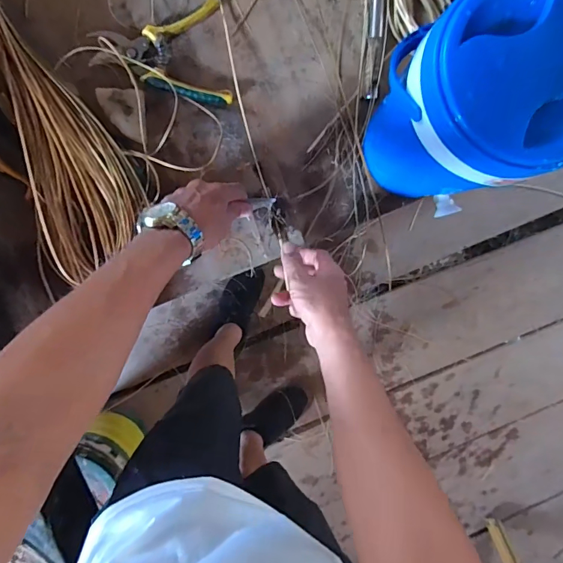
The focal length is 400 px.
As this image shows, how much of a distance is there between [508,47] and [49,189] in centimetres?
49.2

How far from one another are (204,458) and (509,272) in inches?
44.64

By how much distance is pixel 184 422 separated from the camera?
59.8 centimetres

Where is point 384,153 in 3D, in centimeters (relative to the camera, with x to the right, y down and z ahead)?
(14.2, -17.7, 54.1)

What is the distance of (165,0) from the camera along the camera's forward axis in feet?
1.744

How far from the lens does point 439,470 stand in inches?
52.31

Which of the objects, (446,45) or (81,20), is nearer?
(446,45)

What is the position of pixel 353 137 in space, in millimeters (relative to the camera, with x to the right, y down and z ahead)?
(102, -204, 554)

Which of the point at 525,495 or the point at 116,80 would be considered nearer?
the point at 116,80

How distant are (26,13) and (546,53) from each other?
1.974 feet

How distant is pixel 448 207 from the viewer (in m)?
0.532

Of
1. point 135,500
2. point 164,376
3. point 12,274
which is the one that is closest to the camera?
point 135,500

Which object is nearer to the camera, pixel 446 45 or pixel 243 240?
pixel 446 45

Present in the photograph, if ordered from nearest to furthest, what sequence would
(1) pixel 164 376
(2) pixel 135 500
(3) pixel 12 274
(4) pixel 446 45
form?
(4) pixel 446 45 < (2) pixel 135 500 < (3) pixel 12 274 < (1) pixel 164 376

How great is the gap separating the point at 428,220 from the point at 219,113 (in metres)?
0.898

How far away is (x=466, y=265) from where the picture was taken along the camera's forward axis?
51.44 inches

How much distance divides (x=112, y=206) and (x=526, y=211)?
1284 millimetres

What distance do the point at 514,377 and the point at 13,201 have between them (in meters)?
1.418

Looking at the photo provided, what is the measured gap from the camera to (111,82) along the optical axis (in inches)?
21.47

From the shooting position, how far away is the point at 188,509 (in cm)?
46.1

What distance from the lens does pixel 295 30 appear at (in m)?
0.550

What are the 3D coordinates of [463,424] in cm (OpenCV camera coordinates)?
(58.8, 45.7, 132.1)

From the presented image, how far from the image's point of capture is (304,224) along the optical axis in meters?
0.573
